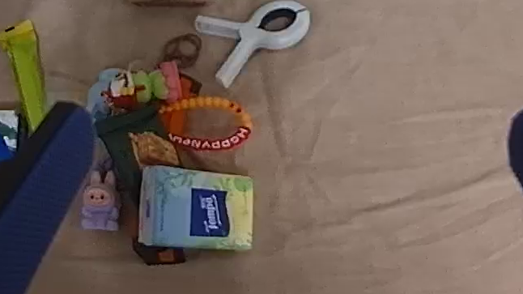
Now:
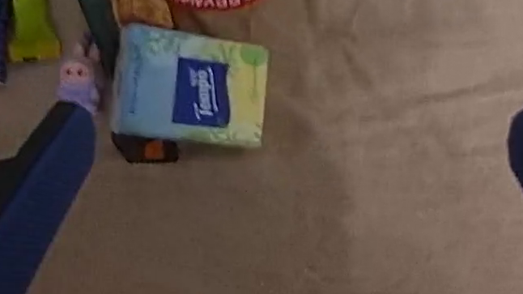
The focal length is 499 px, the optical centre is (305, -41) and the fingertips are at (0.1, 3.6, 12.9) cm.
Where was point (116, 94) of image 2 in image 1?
[144, 216]
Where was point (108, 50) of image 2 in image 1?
[130, 182]
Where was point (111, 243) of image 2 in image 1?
out of view
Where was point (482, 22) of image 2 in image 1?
[408, 149]
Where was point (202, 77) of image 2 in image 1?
[209, 201]
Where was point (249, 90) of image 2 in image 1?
[242, 209]
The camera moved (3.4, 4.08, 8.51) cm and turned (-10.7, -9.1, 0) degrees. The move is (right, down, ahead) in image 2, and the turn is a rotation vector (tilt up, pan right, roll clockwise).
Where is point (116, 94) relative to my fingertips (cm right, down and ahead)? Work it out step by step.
Same point in image 1: (144, 216)
Lens distortion: too large to triangulate
Estimated depth ≈ 20.5 cm
Right of the camera ≈ -8.4 cm
Down from the camera ≈ 6.0 cm
From the fingertips = (right, down, depth) - fingertips = (-8.4, 6.0, 20.5) - (0.1, 3.6, 12.9) = (-8.5, 2.4, 7.6) cm
If I closed now, would that point be between the fingertips? no
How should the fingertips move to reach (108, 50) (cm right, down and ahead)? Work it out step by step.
Same point in image 1: (130, 182)
Lens distortion: too large to triangulate
Estimated depth ≈ 23.6 cm
Right of the camera ≈ -10.0 cm
Down from the camera ≈ 4.6 cm
From the fingertips = (right, down, depth) - fingertips = (-10.0, 4.6, 23.6) - (0.1, 3.6, 12.9) = (-10.1, 1.0, 10.7) cm
If I closed now, would that point be between the fingertips? no
